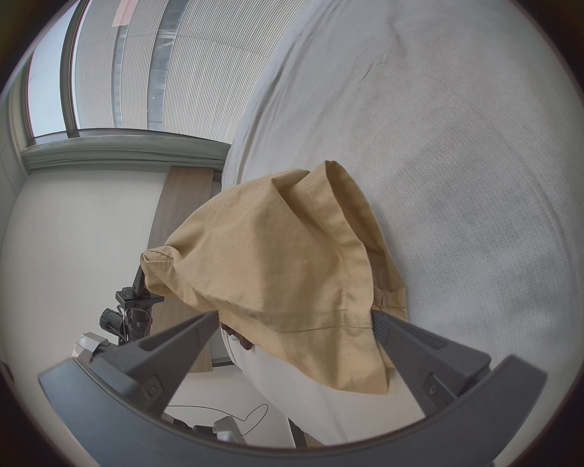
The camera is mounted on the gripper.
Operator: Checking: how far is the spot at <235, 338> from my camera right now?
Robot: 49.0 cm
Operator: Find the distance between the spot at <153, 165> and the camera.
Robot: 101.8 cm
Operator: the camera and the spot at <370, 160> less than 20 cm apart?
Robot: yep
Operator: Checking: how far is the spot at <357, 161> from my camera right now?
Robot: 14.2 cm
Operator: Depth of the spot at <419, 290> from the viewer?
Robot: 8.9 cm
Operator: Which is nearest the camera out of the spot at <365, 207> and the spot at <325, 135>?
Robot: the spot at <365, 207>
